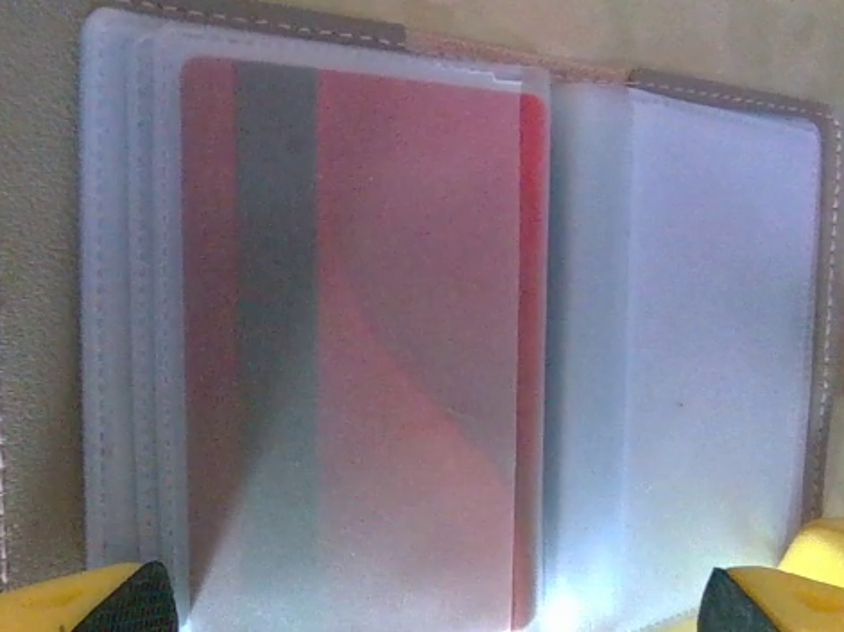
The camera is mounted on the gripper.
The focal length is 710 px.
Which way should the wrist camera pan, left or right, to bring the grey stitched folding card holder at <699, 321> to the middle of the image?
right
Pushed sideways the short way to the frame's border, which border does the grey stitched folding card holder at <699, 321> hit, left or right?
right
